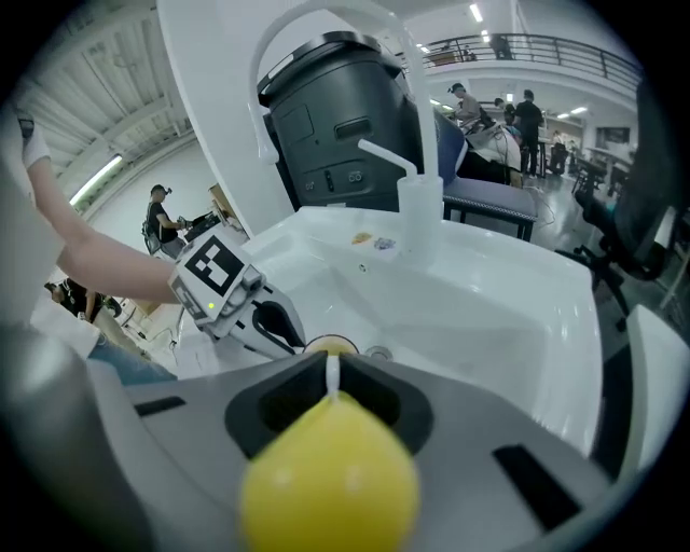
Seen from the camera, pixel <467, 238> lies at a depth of 20.3cm.
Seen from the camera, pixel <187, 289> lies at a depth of 12.4cm.
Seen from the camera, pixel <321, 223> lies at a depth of 43.6cm.
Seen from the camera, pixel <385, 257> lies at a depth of 26.0cm.
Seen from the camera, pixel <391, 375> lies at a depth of 7.1cm.
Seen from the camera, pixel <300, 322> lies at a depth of 24.1cm.
